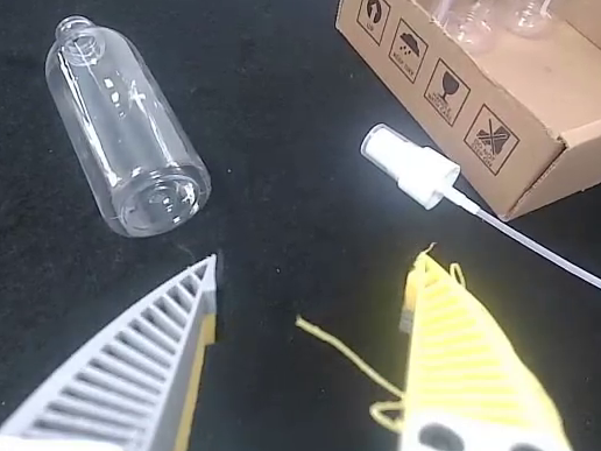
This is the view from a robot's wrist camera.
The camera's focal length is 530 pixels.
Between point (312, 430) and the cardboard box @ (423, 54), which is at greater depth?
The cardboard box @ (423, 54).
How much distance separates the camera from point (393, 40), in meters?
0.269m.
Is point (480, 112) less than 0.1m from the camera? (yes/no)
No.
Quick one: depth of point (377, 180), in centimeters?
24.8cm.
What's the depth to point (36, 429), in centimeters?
7.8cm.
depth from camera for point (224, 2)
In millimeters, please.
315mm.
